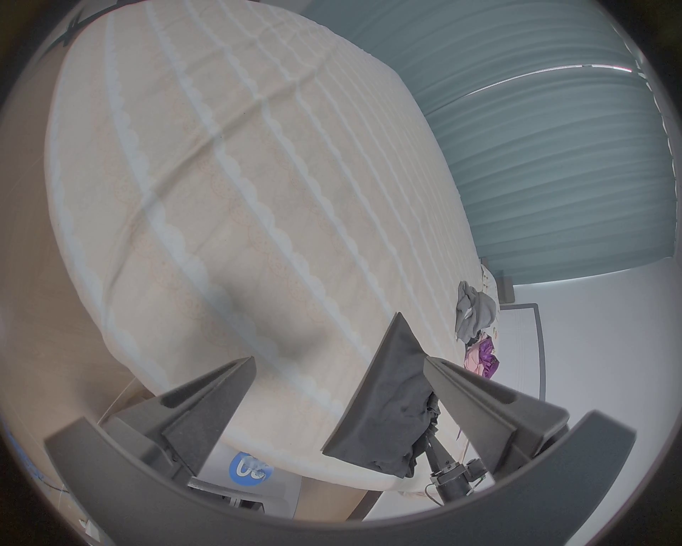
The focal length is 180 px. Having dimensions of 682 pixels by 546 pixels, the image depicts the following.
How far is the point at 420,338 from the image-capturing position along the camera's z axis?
1.104 feet

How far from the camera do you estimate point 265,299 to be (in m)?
0.149

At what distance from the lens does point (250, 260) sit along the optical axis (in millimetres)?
143

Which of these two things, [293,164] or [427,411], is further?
[427,411]

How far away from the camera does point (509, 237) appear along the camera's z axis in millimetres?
1206

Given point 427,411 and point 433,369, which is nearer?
point 433,369

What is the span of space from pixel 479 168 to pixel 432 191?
3.432 ft

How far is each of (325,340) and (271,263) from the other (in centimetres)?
9.5

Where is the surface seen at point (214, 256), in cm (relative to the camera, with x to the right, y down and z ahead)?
(-9.6, -1.3, 12.4)

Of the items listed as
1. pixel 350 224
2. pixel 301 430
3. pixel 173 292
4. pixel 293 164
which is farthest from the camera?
pixel 350 224

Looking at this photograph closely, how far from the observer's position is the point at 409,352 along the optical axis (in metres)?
0.275

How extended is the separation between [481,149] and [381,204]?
1401 mm

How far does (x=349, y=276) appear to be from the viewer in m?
0.221

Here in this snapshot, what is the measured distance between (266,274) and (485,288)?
141.7 cm

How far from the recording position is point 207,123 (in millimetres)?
118

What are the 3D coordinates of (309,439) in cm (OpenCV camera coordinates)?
(-3.2, 17.5, 15.2)

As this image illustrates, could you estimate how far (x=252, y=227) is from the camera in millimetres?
148

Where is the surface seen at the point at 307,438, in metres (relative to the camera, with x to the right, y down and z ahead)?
(-0.034, 0.171, 0.151)

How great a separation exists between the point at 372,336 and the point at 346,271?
0.095 meters

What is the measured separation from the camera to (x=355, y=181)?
255 mm

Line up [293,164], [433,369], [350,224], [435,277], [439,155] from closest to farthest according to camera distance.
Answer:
[433,369] < [293,164] < [350,224] < [435,277] < [439,155]

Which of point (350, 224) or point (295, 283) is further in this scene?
point (350, 224)

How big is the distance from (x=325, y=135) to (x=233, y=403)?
0.302m
